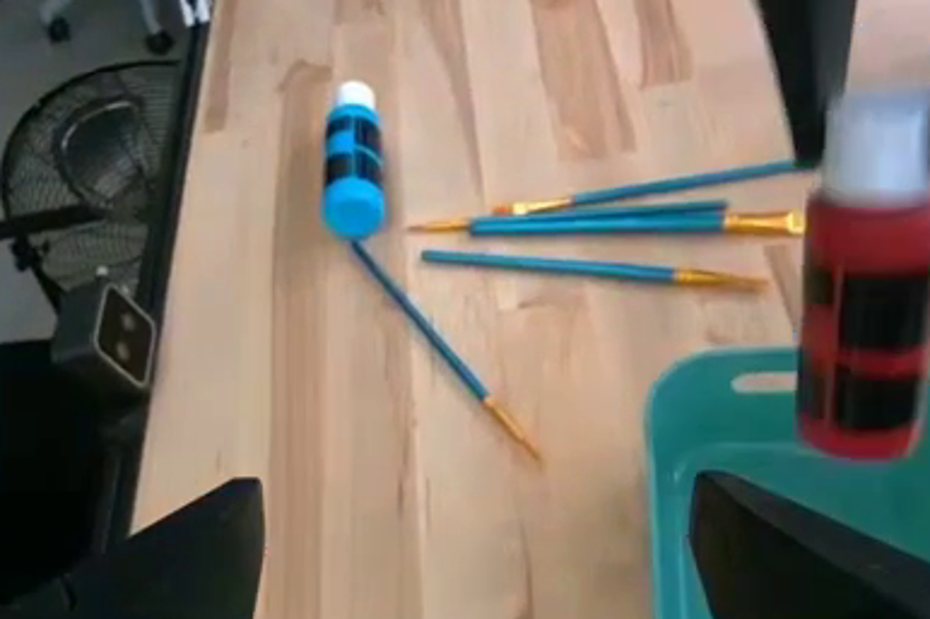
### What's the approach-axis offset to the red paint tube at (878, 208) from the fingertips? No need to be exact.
4 inches more.

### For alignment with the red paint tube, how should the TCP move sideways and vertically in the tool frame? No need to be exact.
About 4 inches right and 1 inch up.

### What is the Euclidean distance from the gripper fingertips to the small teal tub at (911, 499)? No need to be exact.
10 inches away.

